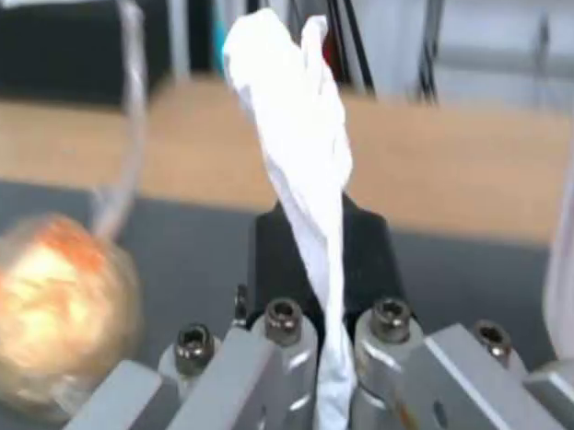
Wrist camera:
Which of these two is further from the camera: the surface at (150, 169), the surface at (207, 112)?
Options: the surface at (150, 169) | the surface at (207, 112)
the surface at (207, 112)
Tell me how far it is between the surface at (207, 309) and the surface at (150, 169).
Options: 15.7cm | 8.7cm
15.7cm
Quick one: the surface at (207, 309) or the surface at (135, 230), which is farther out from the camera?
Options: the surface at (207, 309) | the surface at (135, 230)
the surface at (135, 230)
